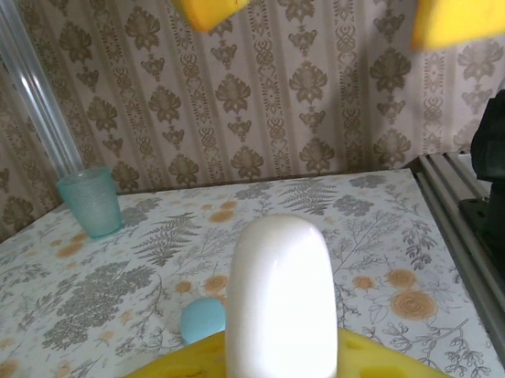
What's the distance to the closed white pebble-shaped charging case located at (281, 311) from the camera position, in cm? 6.2
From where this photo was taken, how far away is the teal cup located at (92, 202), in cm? 53.9
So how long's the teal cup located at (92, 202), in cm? 11.2
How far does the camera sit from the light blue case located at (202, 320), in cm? 31.9
